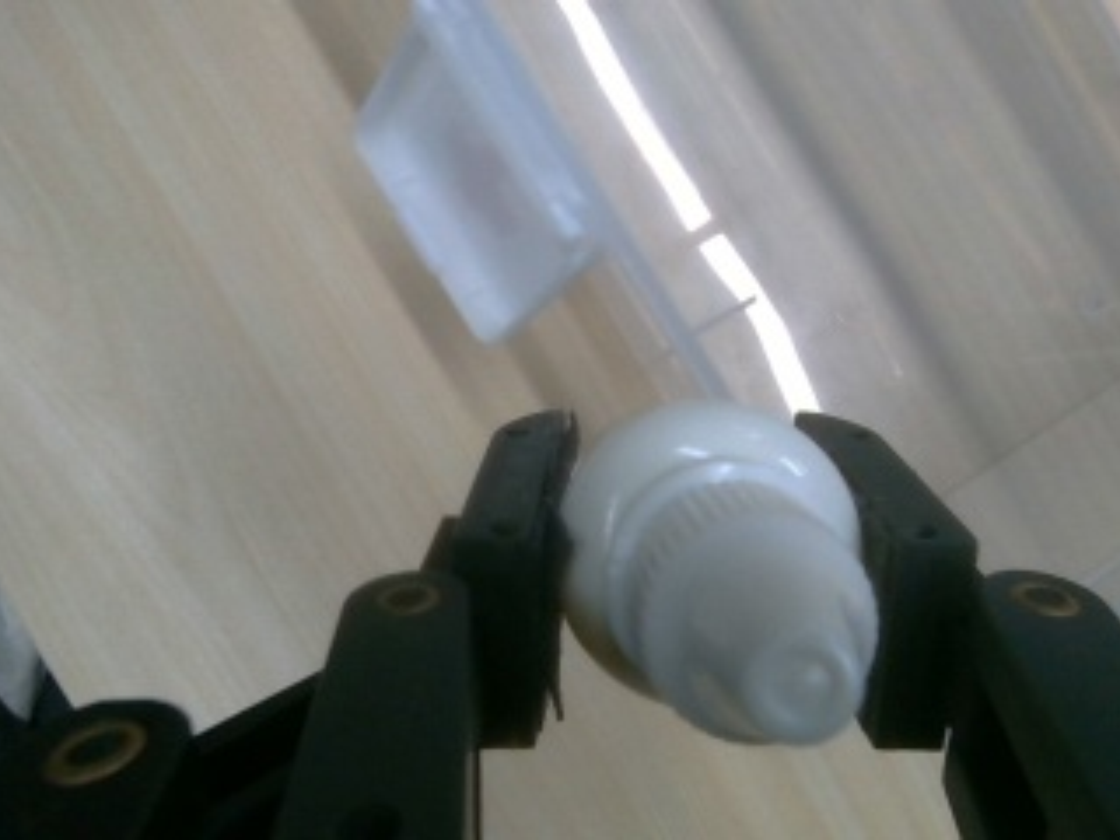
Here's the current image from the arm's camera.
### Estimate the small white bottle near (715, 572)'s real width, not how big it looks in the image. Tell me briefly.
The small white bottle near (715, 572): about 3.1 cm.

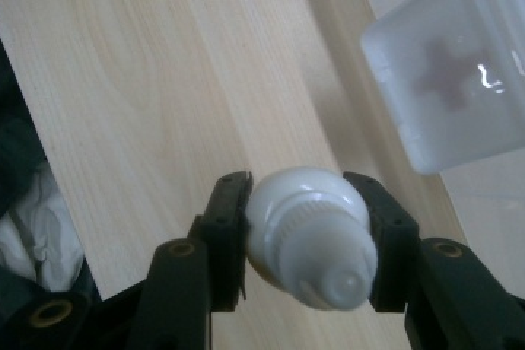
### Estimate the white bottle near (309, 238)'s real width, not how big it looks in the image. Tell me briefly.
The white bottle near (309, 238): about 3.1 cm.

